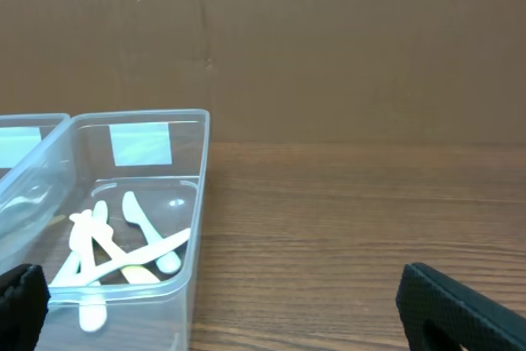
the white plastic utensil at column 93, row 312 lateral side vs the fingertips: left
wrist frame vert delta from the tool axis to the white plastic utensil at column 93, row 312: 12 centimeters down
